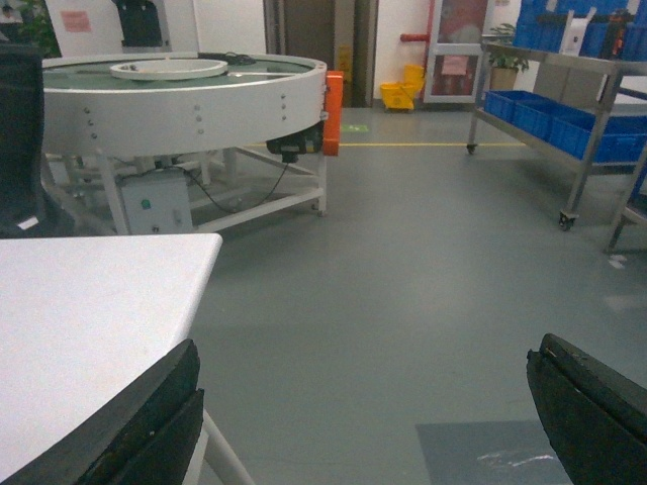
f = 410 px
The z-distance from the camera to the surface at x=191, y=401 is 0.090 metres.
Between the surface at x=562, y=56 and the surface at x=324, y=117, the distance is 1.451 metres.
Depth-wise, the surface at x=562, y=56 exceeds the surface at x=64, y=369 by 1.890 metres.
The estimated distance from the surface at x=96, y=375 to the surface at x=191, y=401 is 0.405 metres.
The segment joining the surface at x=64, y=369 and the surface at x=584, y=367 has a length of 0.492 metres.
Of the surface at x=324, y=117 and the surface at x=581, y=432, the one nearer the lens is the surface at x=581, y=432.
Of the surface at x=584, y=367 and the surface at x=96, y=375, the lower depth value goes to the surface at x=584, y=367.
